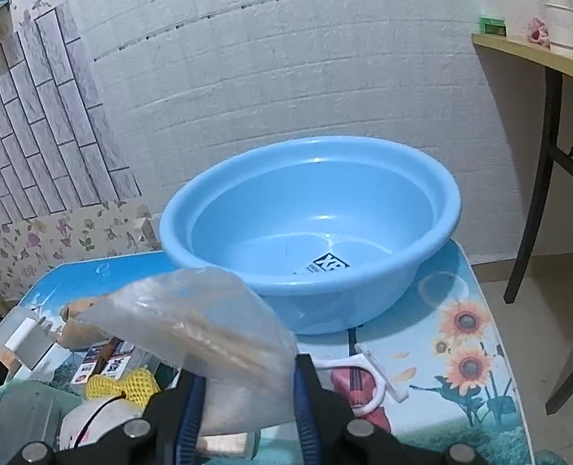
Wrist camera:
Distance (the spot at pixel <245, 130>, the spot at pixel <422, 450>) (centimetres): 77
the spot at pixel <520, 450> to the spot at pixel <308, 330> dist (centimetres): 19
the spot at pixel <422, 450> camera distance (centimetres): 7
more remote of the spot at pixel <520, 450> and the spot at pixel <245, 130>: spot at pixel <245, 130>
